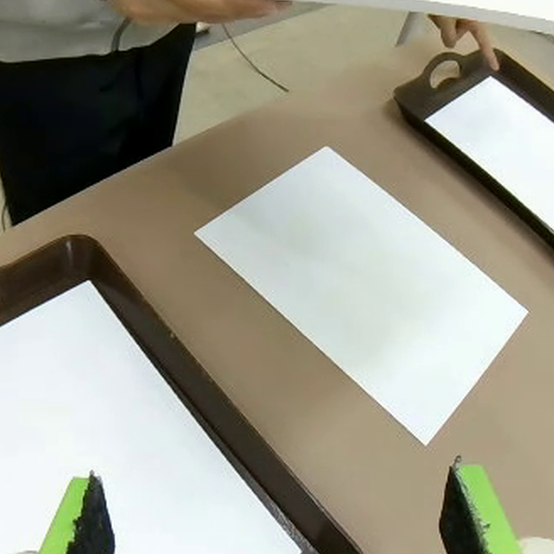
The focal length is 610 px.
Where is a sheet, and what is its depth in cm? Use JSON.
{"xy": [347, 264], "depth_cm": 60.4}
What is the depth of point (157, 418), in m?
0.478
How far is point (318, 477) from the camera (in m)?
0.482
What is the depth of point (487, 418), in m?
0.538
